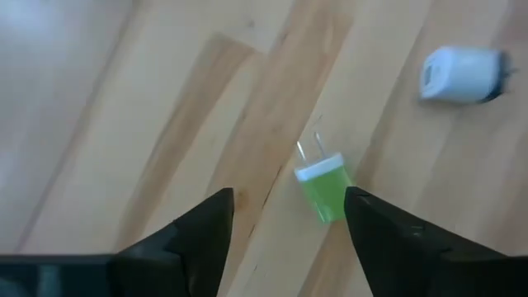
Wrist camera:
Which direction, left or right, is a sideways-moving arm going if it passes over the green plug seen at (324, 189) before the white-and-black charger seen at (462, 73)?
right
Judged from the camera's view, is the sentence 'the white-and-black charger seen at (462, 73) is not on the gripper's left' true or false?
true
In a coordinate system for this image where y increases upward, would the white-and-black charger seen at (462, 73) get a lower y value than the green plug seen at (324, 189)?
no
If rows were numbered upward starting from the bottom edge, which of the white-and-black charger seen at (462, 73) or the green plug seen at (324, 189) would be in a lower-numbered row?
the green plug
